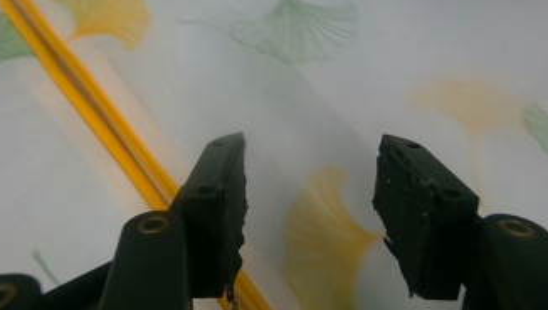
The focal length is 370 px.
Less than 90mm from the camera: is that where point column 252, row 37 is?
no
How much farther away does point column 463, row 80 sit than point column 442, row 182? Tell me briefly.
Just about 88mm.
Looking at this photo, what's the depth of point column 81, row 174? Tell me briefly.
143mm, roughly.
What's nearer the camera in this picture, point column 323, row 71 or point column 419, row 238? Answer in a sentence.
Pretty sure it's point column 419, row 238.
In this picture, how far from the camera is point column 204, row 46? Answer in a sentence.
The camera is 167mm from point column 204, row 46.
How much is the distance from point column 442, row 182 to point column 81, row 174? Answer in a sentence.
It comes to 130mm.
